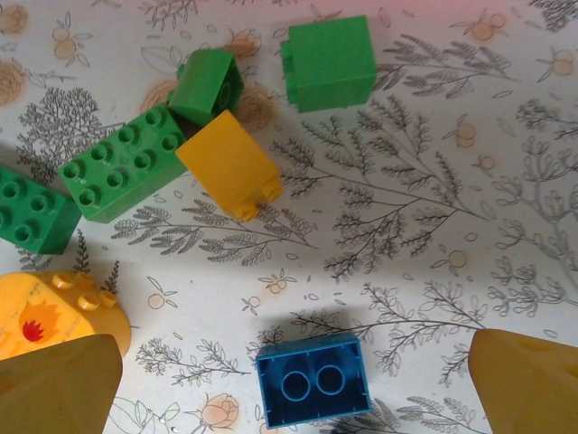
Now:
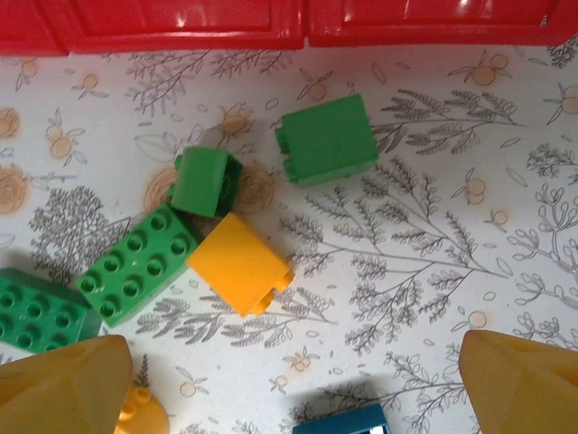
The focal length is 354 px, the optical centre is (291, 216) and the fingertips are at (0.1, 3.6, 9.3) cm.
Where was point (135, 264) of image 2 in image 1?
[122, 156]
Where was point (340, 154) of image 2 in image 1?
[342, 70]
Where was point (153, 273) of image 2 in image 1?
[139, 166]
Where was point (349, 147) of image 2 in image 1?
[351, 62]
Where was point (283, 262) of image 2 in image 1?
[272, 164]
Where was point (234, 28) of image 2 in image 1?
out of view
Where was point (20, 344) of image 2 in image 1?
out of view
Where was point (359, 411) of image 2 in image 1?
[333, 336]
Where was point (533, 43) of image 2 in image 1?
[530, 7]
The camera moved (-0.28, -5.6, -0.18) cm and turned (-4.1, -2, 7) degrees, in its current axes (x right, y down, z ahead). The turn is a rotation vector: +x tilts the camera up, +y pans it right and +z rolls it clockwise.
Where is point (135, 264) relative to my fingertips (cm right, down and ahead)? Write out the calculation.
Match in image 1: (122, 156)
Lens distortion: small
Corrected for the turn = (122, 156) rotated by (4.1, 2, -7) degrees = (127, 151)
Disparity in y = 151 − 264 = -113 px
Pixels from centre = 151 − 216 = -65 px
Depth = (focal length × move down − pixels from centre × move ahead) / disparity = (354 × (-5.6) − (-65) × (-0.18)) / (-113) = (-1982.4 − 11.7) / (-113) = -1994.1 / (-113) = 17.6 cm
Right of the camera = (x − centre x) × depth / focal length = (135 − 291) × 17.6 / 354 = -7.8 cm
Down from the camera = (y − centre y) × depth / focal length = (264 − 216) × 17.6 / 354 = 2.4 cm
From the fingertips = (right, down, depth) − fingertips = (-7.8, 2.4, 17.6) − (0.1, 3.6, 9.3) = (-7.9, -1.2, 8.3) cm
Would closing now pinch that exact spot? no
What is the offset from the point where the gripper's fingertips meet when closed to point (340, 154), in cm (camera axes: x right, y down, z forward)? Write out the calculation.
Match in image 1: (342, 70)
Lens distortion: small
Corrected for the turn = (342, 70) rotated by (4.1, 2, -7) degrees = (336, 32)
Disparity in y = 32 − 154 = -122 px
Pixels from centre = 32 − 216 = -184 px
Depth = (focal length × move down − pixels from centre × move ahead) / disparity = (354 × (-5.6) − (-184) × (-0.18)) / (-122) = (-1982.4 − 33.12) / (-122) = -2015.52 / (-122) = 16.5 cm
Right of the camera = (x − centre x) × depth / focal length = (340 − 291) × 16.5 / 354 = 2.3 cm
Down from the camera = (y − centre y) × depth / focal length = (154 − 216) × 16.5 / 354 = -2.9 cm
From the fingertips = (right, down, depth) − fingertips = (2.3, -2.9, 16.5) − (0.1, 3.6, 9.3) = (2.2, -6.5, 7.2) cm
Would closing now pinch that exact spot? no
